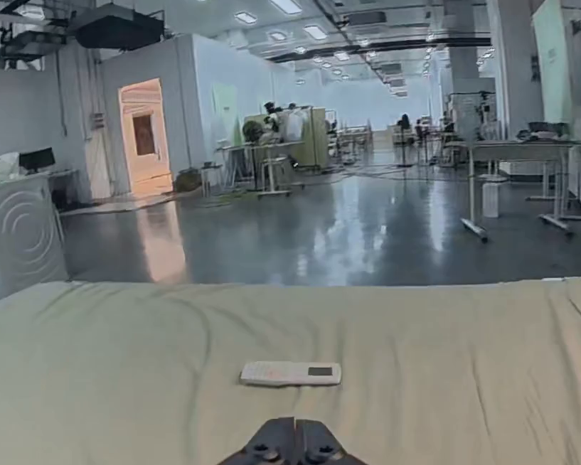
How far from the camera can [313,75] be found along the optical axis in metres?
7.089

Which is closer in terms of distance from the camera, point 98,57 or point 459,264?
point 459,264

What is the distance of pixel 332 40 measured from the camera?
716.2 cm

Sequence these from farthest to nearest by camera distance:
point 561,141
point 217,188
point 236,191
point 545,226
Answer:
point 217,188 → point 236,191 → point 545,226 → point 561,141

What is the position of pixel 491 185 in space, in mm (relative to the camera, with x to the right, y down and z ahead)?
(1884, -454, 3497)

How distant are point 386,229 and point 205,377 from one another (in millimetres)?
3019

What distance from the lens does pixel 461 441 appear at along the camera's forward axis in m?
0.429

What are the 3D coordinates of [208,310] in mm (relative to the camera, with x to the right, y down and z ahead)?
(-192, 180, 915)

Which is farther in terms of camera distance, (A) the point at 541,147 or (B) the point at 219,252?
(B) the point at 219,252

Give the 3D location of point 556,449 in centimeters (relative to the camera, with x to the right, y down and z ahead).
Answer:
(32.4, 25.9, 37.5)

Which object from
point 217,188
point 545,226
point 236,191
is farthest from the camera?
point 217,188

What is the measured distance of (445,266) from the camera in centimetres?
243.7

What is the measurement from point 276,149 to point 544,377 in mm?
6435

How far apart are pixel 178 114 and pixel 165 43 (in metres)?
1.416

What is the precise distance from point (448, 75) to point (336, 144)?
2.381m

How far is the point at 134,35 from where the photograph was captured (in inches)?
257.80

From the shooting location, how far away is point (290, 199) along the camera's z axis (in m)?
5.419

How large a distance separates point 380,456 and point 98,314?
2.609ft

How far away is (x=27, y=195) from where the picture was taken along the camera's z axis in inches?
95.67

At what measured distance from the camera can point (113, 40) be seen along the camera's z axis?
647.8 cm

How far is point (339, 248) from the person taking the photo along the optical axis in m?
3.116

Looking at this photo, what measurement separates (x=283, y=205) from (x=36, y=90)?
5.664 metres

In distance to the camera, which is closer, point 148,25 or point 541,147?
point 541,147
